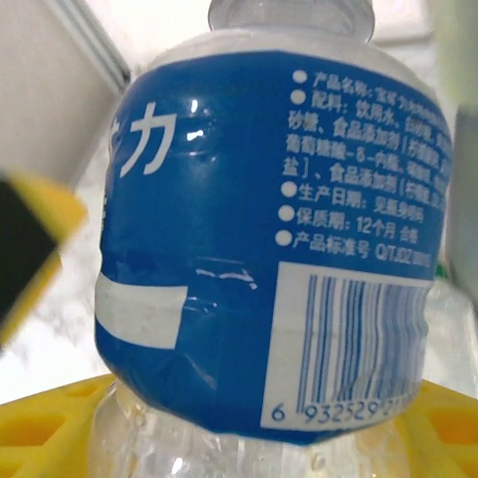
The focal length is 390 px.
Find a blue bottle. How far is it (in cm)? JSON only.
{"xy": [268, 240], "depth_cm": 5.9}
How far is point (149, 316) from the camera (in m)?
0.06
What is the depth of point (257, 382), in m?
0.06
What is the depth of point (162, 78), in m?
0.07
